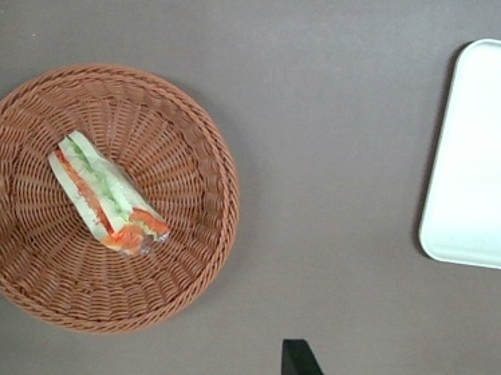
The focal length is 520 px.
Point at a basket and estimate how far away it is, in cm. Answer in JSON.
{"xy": [31, 243], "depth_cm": 59.0}
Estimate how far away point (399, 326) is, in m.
0.640
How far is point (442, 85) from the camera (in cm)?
60.5
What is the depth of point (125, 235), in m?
0.483
